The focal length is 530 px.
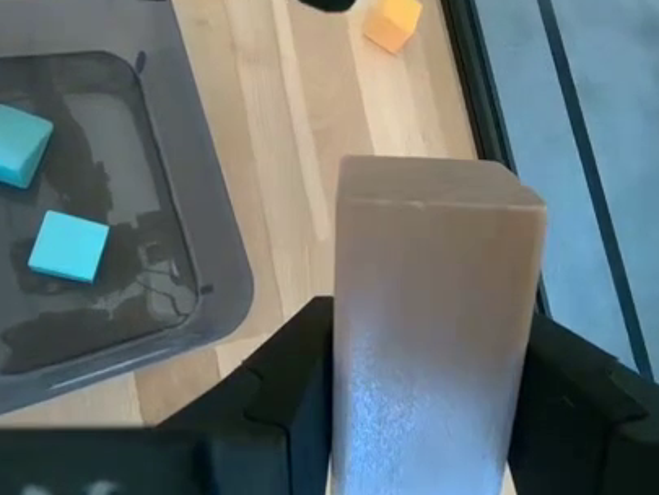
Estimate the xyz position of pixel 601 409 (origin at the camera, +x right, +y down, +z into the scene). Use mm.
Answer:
(33, 19, 62)

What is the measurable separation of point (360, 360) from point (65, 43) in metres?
0.315

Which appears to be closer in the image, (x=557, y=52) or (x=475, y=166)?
(x=475, y=166)

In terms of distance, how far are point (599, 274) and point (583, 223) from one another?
0.178m

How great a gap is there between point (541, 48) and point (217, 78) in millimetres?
1731

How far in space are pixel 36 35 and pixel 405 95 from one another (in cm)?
25.8

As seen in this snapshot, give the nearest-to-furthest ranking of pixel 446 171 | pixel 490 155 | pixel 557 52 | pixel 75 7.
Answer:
pixel 446 171 → pixel 75 7 → pixel 490 155 → pixel 557 52

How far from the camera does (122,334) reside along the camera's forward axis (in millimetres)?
308

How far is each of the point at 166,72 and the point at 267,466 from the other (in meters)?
0.325

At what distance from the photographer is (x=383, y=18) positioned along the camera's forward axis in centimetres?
39.4

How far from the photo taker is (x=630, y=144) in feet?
6.258

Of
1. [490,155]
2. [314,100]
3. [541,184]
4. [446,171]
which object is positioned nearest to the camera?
[446,171]

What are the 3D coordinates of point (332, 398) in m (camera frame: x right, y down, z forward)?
(0.001, 0.025, 0.087)

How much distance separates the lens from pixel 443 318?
79 millimetres

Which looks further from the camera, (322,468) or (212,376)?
(212,376)

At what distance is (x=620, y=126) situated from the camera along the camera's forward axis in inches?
74.60

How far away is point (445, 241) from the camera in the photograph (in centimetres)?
7.5

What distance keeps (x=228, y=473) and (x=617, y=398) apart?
0.048 m

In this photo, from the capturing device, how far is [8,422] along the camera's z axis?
10.85 inches

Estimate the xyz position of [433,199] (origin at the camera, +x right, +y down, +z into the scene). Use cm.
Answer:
(1.5, -0.7, 7.5)

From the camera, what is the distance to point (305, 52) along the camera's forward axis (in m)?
0.390

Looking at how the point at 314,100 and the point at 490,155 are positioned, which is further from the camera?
the point at 490,155

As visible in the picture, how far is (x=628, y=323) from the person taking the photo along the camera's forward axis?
5.749 feet
